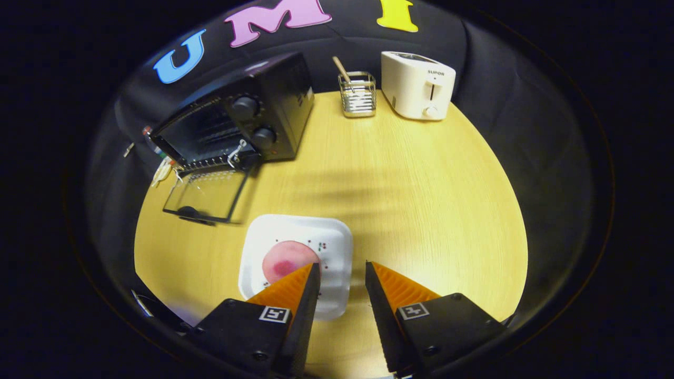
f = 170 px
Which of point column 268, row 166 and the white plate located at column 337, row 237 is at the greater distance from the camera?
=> point column 268, row 166
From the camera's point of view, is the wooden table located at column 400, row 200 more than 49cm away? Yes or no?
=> no
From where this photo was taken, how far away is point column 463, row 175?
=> 24.1cm
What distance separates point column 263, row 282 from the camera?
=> 18.5cm
